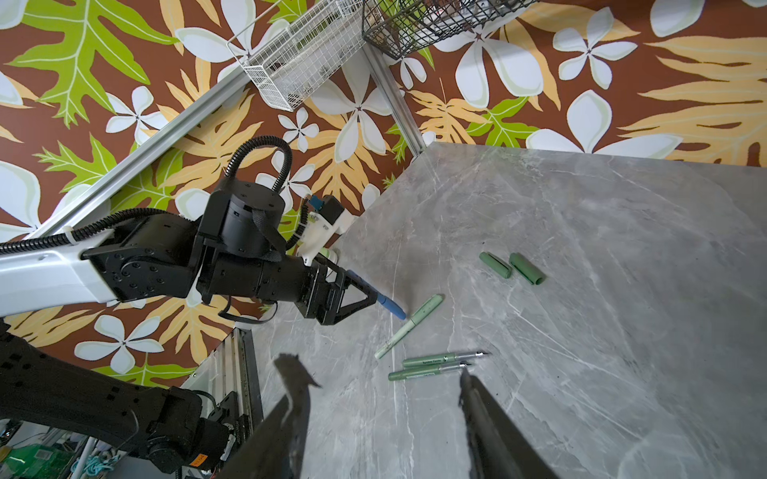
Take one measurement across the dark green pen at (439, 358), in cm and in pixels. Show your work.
True size ≈ 11.9 cm
Edge pixels: (402, 364), (486, 352)
Apparent size = √((486 − 402)² + (364 − 352)²) = 85 px
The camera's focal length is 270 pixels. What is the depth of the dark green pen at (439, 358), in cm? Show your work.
Depth = focal length × true size ÷ apparent size = 270 × 11.9 ÷ 85 = 37.8 cm
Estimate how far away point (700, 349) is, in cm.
24.9
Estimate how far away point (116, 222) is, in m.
0.269
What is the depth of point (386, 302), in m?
0.427
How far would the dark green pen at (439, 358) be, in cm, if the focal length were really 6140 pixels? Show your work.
Depth = focal length × true size ÷ apparent size = 6140 × 11.9 ÷ 85 = 859.6 cm
